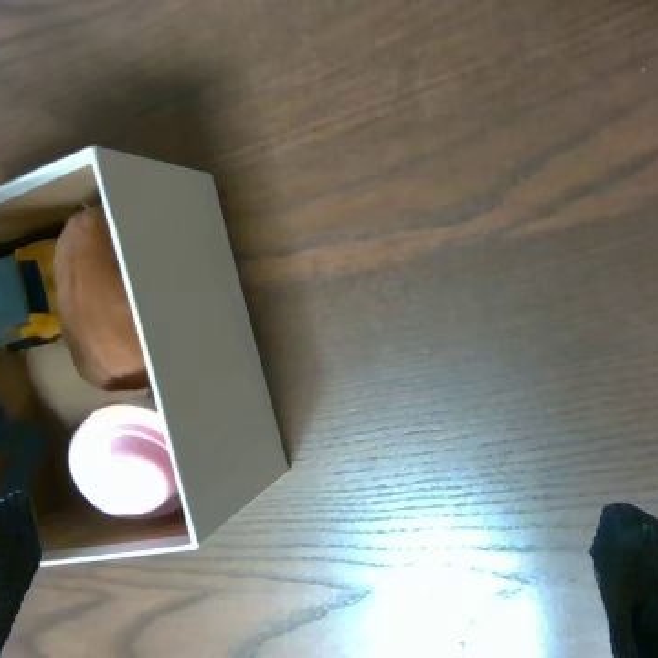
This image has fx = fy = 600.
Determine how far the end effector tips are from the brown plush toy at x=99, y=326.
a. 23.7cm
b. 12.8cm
a.
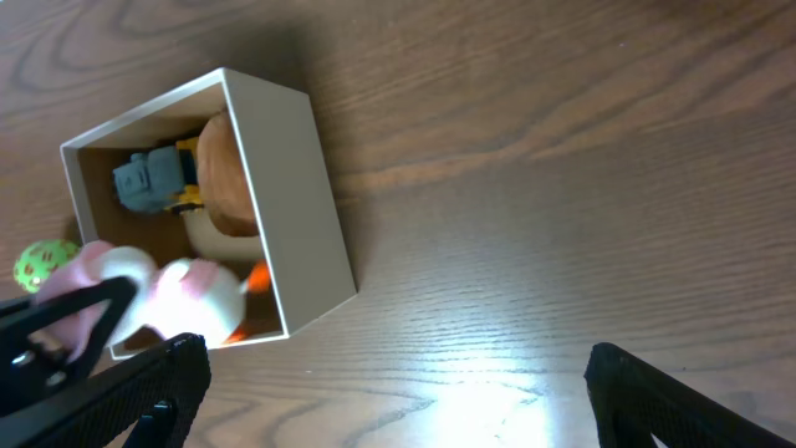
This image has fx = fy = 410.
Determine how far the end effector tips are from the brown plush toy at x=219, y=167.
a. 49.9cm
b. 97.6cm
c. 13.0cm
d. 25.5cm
d.
